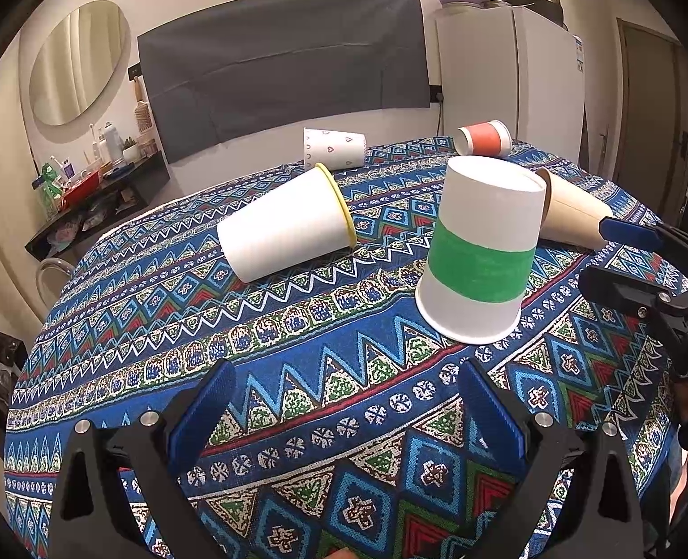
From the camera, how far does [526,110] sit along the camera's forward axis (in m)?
0.633

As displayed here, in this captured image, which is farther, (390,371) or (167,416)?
(390,371)

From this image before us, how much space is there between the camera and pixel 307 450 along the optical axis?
0.363 feet

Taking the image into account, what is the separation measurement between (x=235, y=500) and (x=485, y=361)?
14.9 centimetres

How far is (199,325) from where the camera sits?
181 millimetres

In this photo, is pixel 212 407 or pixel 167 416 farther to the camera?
pixel 212 407

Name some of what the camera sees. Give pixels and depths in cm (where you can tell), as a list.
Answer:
- fridge (507, 81): 63.9 cm
- green band (481, 256)

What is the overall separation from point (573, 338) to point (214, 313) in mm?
253

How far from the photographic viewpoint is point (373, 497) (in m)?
0.091

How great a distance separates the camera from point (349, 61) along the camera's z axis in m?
0.827

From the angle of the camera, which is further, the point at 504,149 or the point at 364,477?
the point at 504,149

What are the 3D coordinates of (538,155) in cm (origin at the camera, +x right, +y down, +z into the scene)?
(39.6, -25.5, 42.0)

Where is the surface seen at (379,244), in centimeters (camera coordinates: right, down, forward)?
(3.0, -3.0, 23.1)

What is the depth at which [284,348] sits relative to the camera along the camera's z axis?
6.28 inches

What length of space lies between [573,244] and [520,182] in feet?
0.536

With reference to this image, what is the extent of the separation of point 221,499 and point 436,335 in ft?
0.485

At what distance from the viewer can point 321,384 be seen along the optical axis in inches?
5.47

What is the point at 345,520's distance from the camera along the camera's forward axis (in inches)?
3.26
